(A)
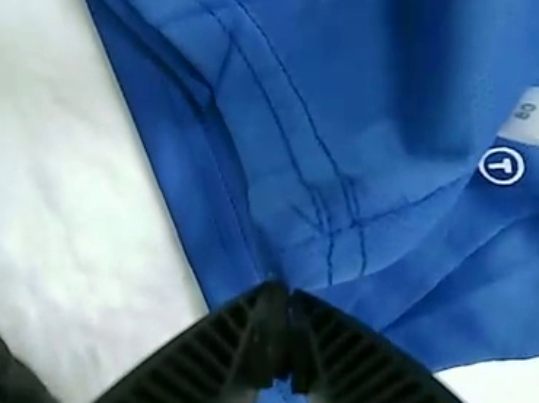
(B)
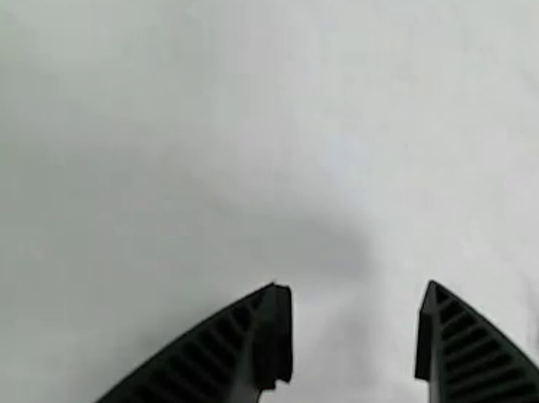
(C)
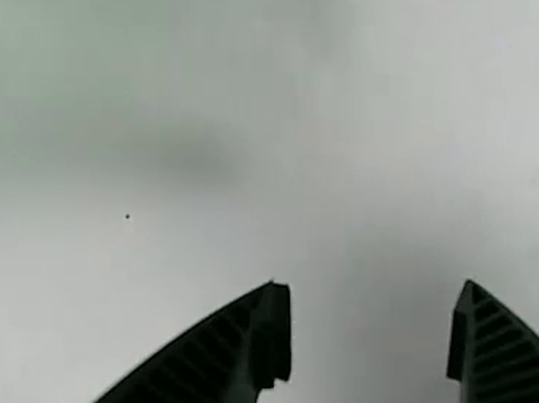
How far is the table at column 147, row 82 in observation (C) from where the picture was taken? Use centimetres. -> about 15.8 centimeters
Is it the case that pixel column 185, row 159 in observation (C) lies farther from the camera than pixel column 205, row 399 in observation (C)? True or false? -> true
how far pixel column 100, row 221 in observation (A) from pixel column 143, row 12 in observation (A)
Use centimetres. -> about 6.7 centimeters
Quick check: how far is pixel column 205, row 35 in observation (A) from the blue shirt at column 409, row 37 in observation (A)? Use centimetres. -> about 5.6 centimeters
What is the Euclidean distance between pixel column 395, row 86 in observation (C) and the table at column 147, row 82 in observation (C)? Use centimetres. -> about 5.8 centimeters
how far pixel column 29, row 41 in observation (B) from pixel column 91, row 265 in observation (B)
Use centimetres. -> about 4.6 centimeters
